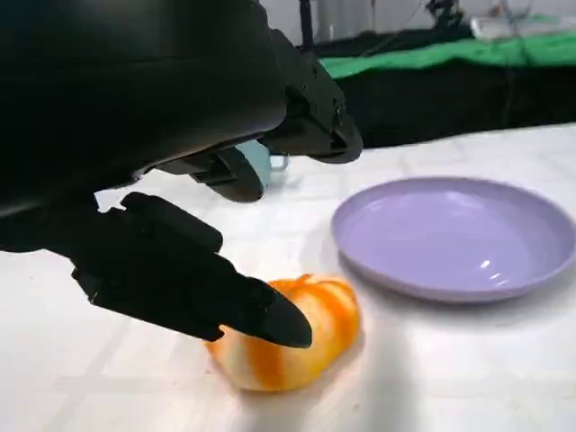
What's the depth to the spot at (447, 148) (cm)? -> about 52.3cm
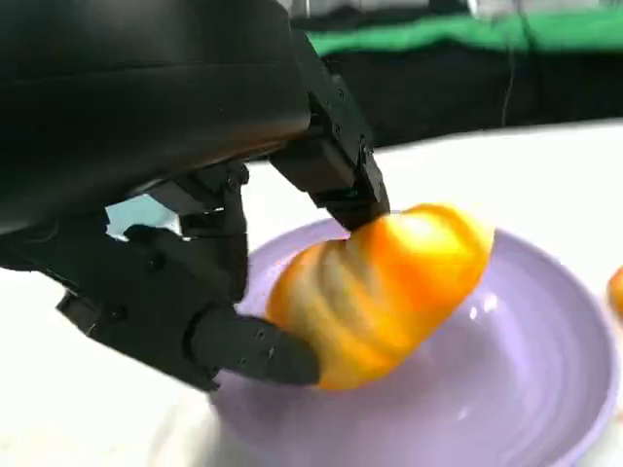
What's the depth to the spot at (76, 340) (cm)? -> about 24.6cm
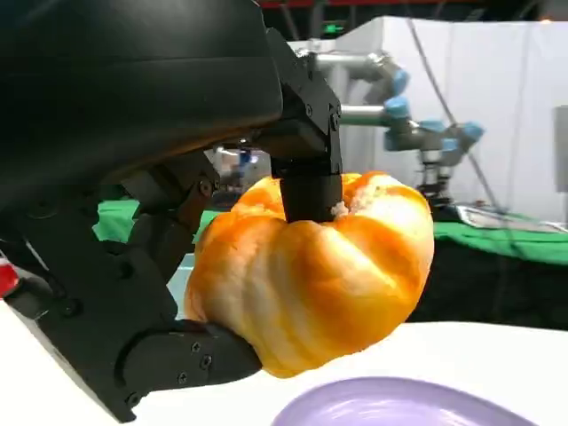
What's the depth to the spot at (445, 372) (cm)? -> about 34.7cm
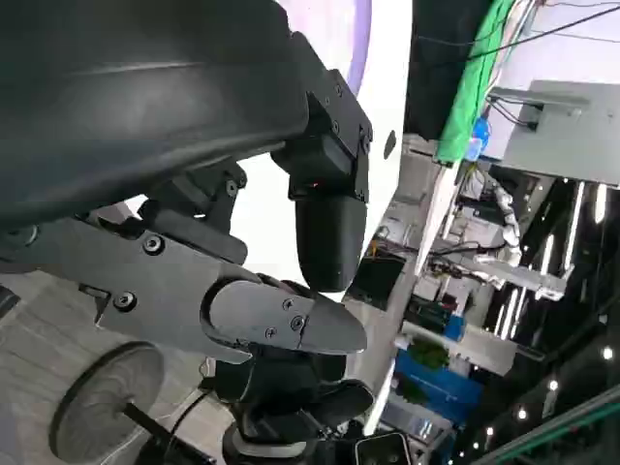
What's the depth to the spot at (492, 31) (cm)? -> about 67.8cm
